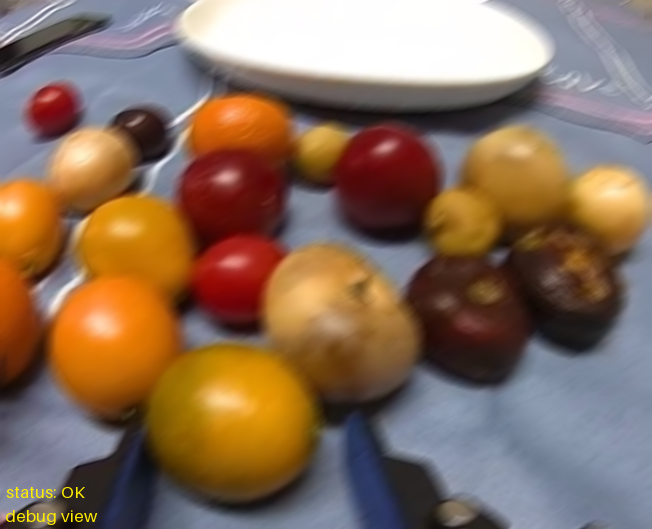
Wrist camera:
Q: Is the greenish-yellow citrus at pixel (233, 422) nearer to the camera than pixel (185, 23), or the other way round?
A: the greenish-yellow citrus at pixel (233, 422)
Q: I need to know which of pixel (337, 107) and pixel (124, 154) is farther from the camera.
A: pixel (337, 107)
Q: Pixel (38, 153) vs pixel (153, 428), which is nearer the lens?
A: pixel (153, 428)
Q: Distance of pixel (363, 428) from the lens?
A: 10.5 cm
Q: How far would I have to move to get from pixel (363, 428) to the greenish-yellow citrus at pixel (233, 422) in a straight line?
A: 3.0 cm
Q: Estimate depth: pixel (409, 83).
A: 21.5 cm
